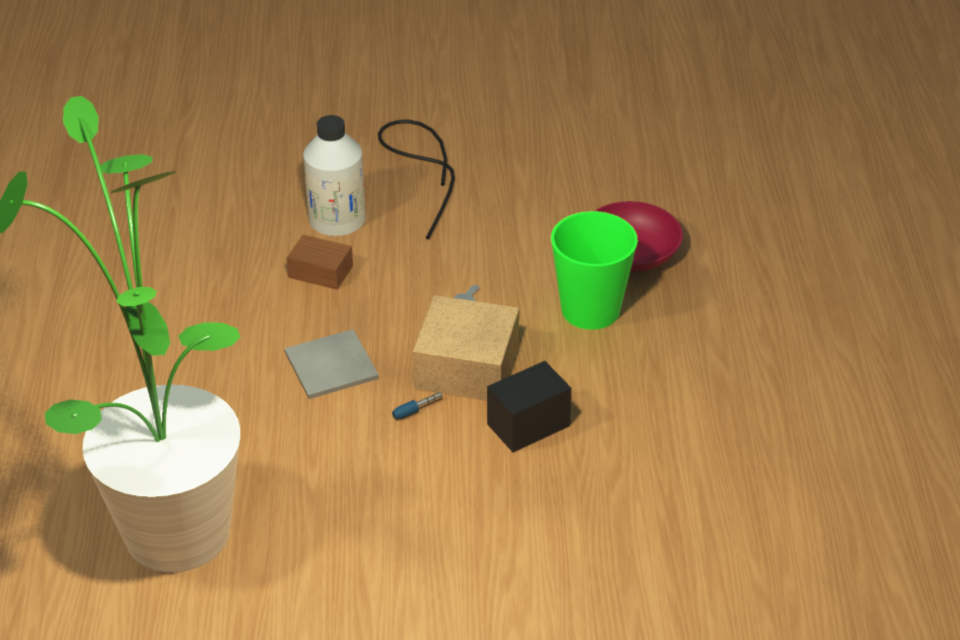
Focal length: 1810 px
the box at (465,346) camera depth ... 1.79 meters
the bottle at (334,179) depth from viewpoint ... 1.95 meters
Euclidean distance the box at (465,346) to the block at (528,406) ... 0.10 meters
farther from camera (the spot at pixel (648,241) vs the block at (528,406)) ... The spot at pixel (648,241)
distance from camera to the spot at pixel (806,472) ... 1.73 meters
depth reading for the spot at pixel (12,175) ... 2.09 meters
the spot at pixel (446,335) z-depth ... 1.80 meters
